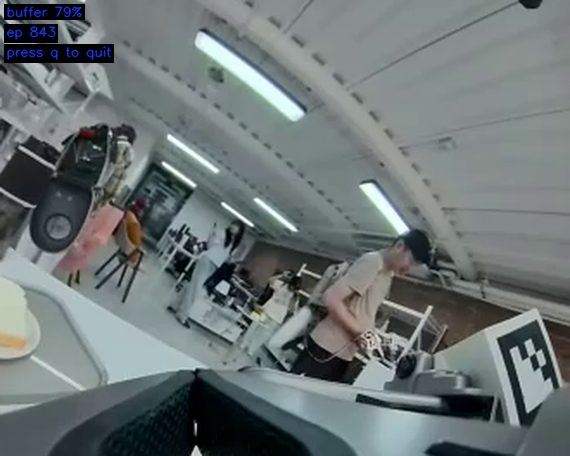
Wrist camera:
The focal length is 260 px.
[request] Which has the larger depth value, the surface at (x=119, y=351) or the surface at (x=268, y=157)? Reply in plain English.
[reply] The surface at (x=268, y=157), it's more distant.
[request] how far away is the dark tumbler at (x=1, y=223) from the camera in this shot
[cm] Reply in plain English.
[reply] I'd estimate 28 cm.
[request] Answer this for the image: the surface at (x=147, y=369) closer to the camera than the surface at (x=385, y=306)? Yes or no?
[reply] yes
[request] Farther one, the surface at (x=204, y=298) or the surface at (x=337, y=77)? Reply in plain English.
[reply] It's the surface at (x=204, y=298).
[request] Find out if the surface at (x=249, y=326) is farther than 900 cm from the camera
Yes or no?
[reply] no
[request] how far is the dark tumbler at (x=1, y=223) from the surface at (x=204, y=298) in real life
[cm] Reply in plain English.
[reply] Straight line: 346 cm.
